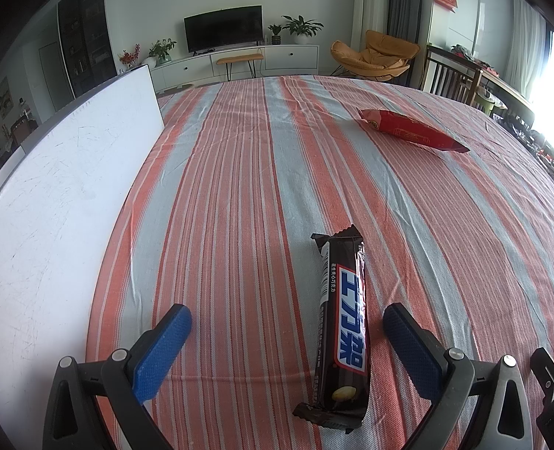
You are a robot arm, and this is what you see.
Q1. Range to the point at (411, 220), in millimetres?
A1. That's 148 mm.

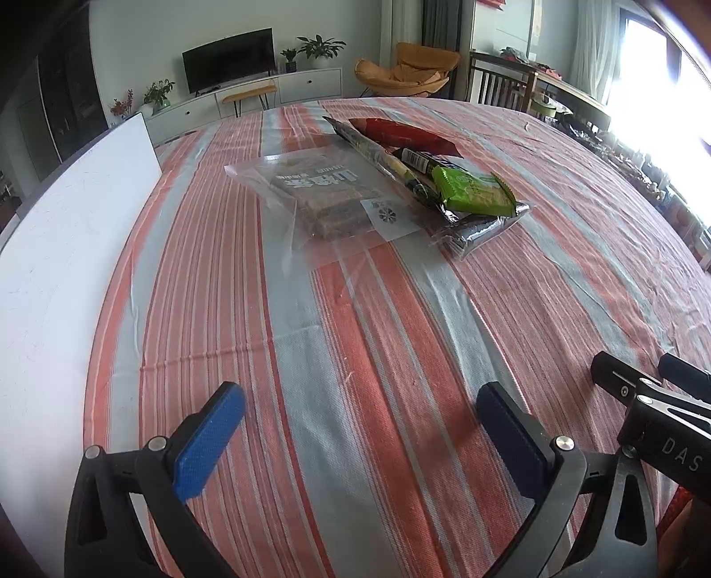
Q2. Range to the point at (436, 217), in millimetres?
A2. That's 186 mm.

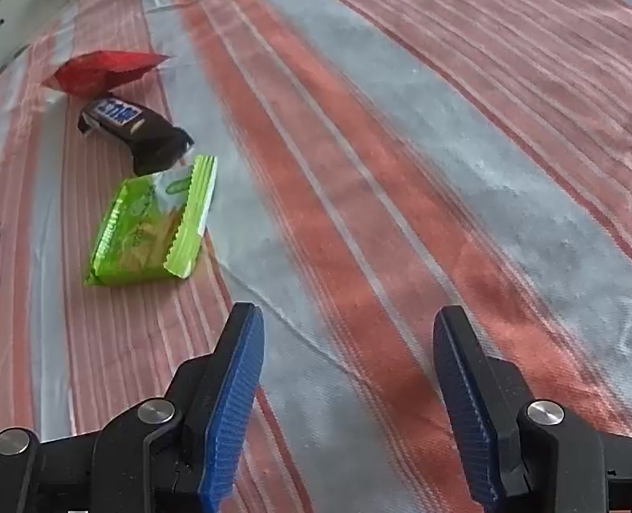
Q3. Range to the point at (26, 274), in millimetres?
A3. That's 242 mm.

